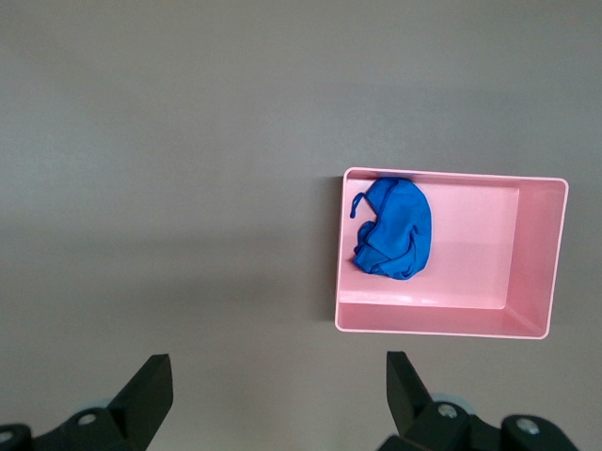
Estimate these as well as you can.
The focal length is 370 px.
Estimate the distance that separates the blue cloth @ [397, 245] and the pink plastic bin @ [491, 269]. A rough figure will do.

About 19 cm.

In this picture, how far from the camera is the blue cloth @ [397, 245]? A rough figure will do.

About 58 cm.

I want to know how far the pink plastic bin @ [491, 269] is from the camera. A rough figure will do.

About 63 cm.

